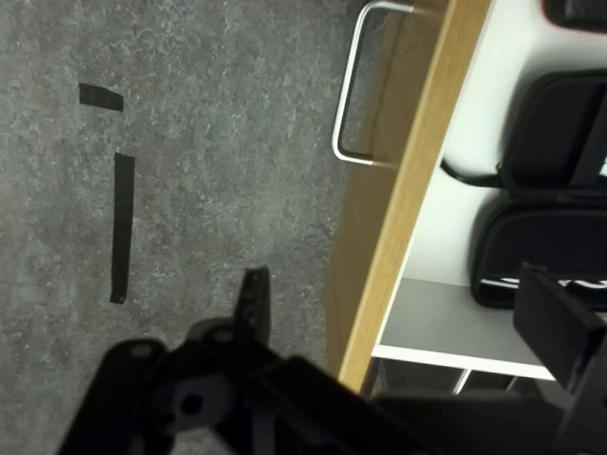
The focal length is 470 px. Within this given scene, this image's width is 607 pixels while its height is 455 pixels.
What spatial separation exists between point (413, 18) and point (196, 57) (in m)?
0.840

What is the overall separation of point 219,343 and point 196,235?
117.9 cm

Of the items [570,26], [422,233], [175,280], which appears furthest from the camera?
[175,280]

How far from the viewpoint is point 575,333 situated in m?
0.127

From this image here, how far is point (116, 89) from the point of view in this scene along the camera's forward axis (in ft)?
3.491

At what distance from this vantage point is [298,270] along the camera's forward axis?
1.311 metres

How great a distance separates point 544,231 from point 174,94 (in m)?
0.895

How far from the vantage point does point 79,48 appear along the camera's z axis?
1.019 meters

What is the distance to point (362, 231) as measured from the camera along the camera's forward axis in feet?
1.089

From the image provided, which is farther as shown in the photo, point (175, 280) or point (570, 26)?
point (175, 280)

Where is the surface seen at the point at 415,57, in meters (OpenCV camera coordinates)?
(0.062, -0.095, 0.263)

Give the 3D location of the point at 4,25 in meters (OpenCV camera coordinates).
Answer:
(-0.634, -0.430, 0.995)

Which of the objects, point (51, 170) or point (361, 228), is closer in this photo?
point (361, 228)

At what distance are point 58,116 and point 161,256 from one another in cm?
43.2

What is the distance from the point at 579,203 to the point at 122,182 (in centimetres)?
106.0

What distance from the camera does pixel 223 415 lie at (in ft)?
0.384

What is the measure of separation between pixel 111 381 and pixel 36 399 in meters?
1.811

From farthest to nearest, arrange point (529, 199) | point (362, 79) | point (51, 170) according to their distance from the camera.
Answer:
point (51, 170), point (362, 79), point (529, 199)

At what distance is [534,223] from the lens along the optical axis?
0.379 m

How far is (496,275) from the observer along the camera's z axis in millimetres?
407

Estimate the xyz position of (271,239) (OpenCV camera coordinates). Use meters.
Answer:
(-0.085, 0.031, 1.259)

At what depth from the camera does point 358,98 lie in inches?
41.92
